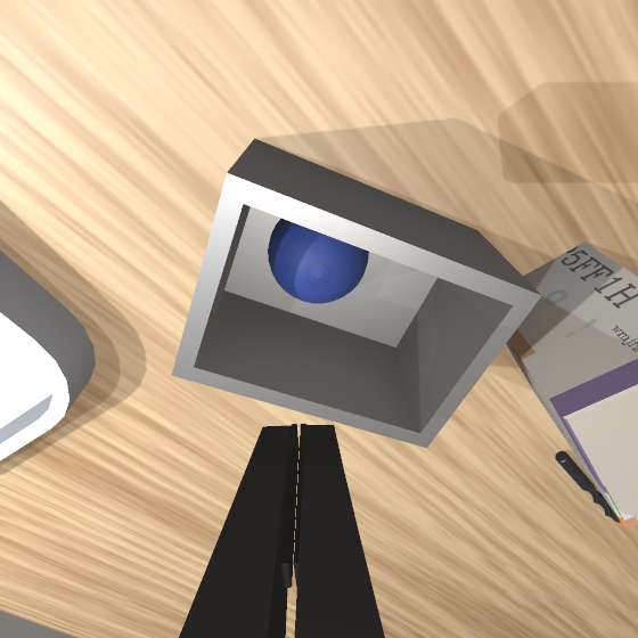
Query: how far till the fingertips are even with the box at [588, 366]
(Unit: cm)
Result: about 5.5 centimetres
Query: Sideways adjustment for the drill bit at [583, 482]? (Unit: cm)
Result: right 17.1 centimetres
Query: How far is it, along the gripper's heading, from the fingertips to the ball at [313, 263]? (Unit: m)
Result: about 0.078 metres
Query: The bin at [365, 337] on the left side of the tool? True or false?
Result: false
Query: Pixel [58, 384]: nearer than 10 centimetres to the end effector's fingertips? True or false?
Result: false
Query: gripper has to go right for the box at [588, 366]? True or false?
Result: true
